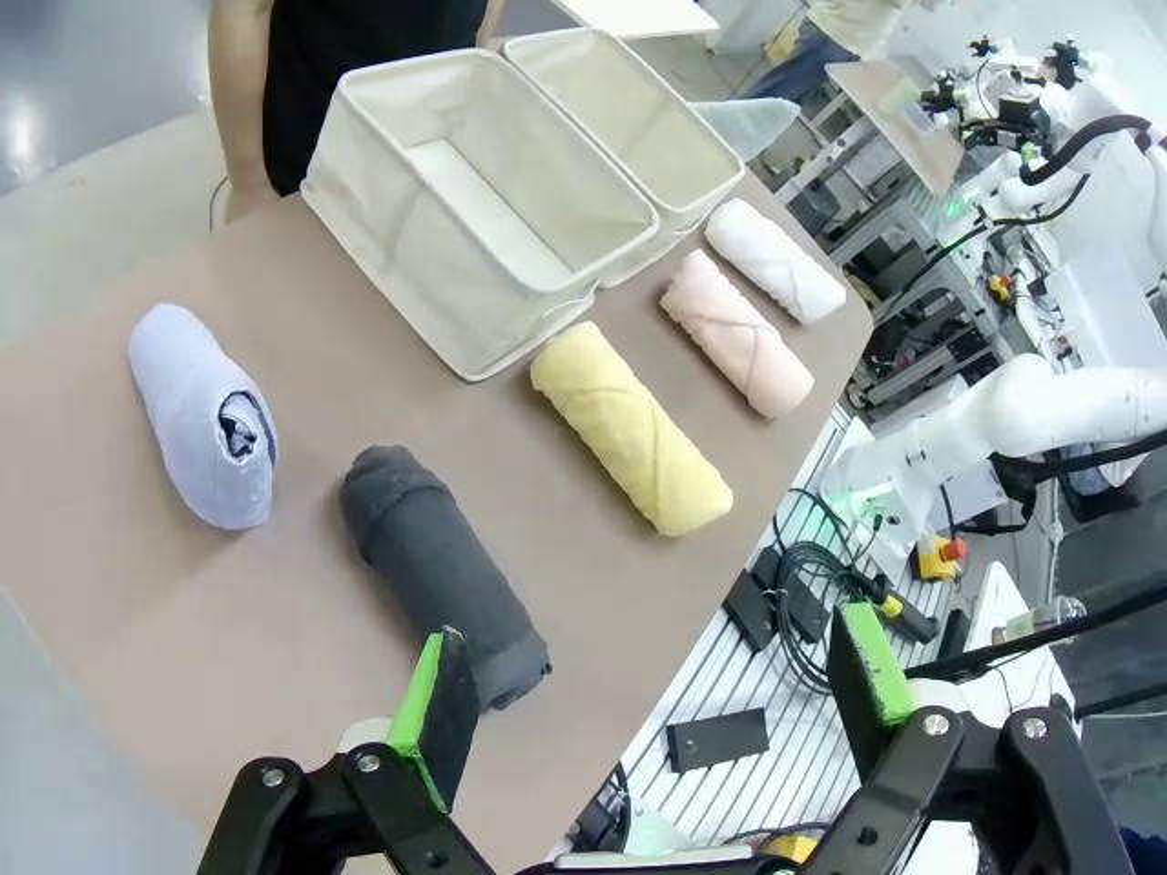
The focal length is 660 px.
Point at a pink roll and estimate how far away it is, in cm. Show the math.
Location: (702, 301)
Edges: (679, 274), (798, 404)
Size in the image = √((798 − 679)² + (404 − 274)²) = 176 px
True size ≈ 21.0 cm
Depth = focal length × true size ÷ size in the image = 660 × 21.0 ÷ 176 = 78.8 cm
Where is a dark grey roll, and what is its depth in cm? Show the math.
Location: (411, 529)
Edges: (360, 455), (520, 695)
Size in the image = √((520 − 360)² + (695 − 455)²) = 288 px
True size ≈ 20.5 cm
Depth = focal length × true size ÷ size in the image = 660 × 20.5 ÷ 288 = 47.0 cm
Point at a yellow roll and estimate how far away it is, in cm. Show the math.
Location: (670, 482)
Edges: (551, 341), (705, 523)
Size in the image = √((705 − 551)² + (523 − 341)²) = 238 px
True size ≈ 21.7 cm
Depth = focal length × true size ÷ size in the image = 660 × 21.7 ÷ 238 = 60.2 cm
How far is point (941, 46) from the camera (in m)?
3.367
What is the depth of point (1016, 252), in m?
2.270
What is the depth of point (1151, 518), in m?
2.186
